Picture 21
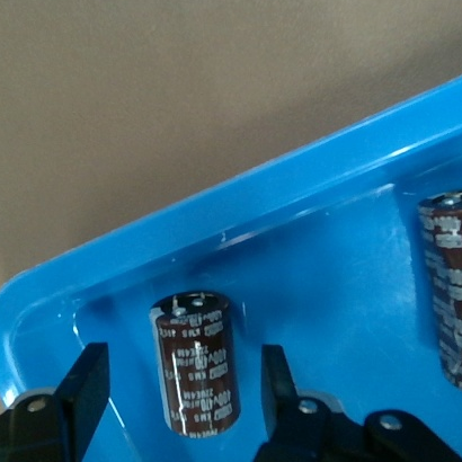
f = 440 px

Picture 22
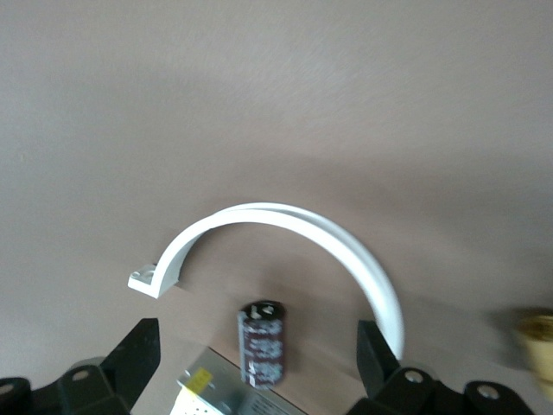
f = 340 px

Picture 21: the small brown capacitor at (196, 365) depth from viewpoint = 5.8 in
